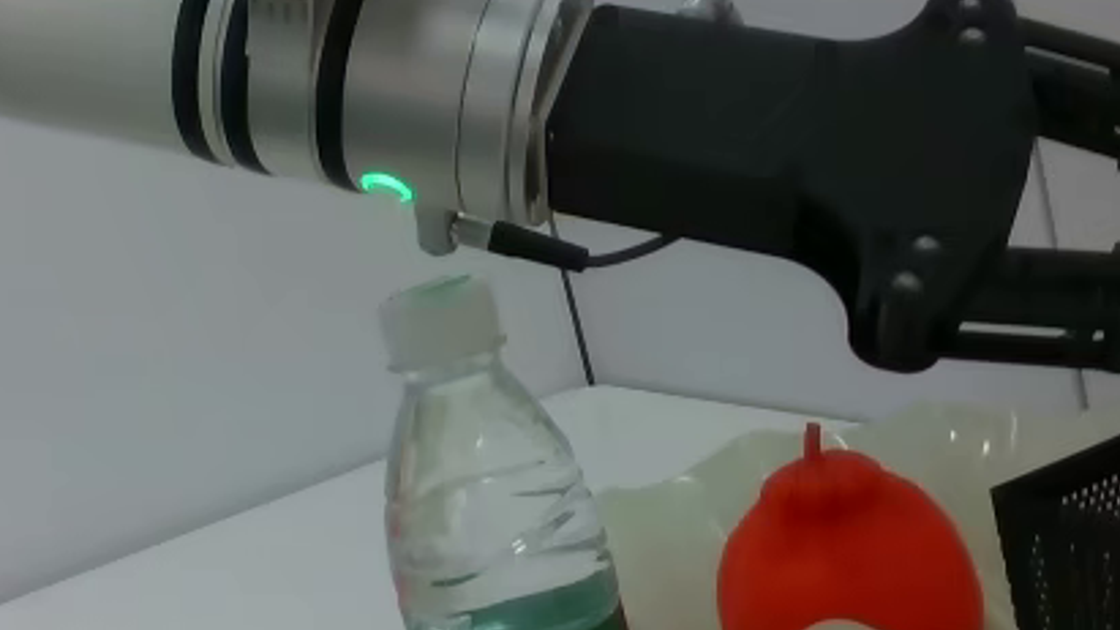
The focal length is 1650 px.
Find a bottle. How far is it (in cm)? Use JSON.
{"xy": [500, 560], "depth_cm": 42.7}
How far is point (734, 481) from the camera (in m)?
0.626
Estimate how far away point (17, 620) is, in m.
0.864
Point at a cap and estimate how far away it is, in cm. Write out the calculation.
Pixel: (440, 323)
Opposite edges: (386, 335), (494, 308)
Span in the image = √((494 - 386)² + (335 - 308)²) = 111 px
Physical span ≈ 2.9 cm
Depth = focal length × physical span / span in the image = 1650 × 2.9 / 111 = 43.1 cm
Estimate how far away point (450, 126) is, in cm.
36.4
